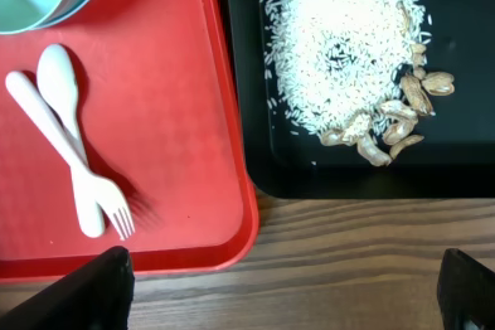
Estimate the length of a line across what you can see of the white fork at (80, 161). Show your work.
Actual size ≈ 15.8 cm
Endpoints: (11, 71), (134, 231)
Apparent size = √((134 - 11)² + (231 - 71)²) = 202 px
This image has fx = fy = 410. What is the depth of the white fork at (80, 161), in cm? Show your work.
Depth = focal length · actual size / apparent size = 410 · 15.8 / 202 = 32.1 cm
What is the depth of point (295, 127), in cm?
29.5
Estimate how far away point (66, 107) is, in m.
0.317
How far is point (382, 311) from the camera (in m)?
0.321
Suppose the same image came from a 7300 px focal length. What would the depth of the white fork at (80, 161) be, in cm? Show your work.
Depth = focal length · actual size / apparent size = 7300 · 15.8 / 202 = 571.0 cm
